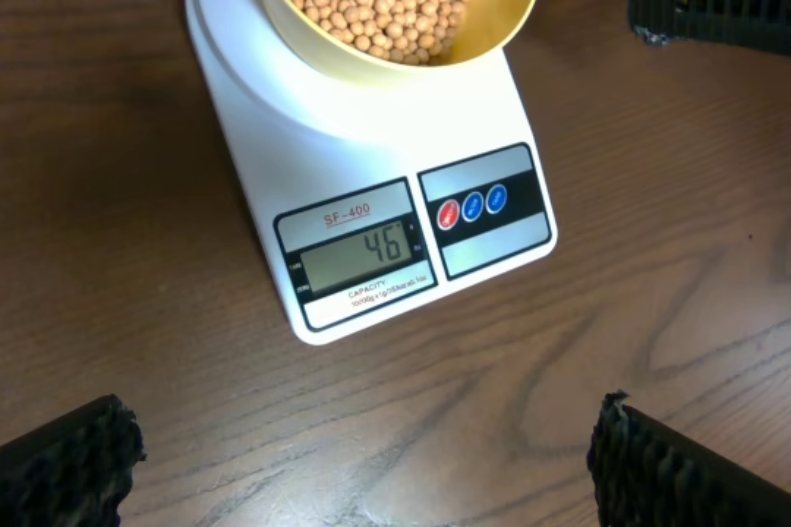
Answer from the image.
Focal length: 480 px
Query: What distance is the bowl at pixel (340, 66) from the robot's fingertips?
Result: 13.5 centimeters
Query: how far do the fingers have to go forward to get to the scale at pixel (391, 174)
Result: 15.0 centimeters
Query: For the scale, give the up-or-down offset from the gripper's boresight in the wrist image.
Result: up: 1.1 centimeters
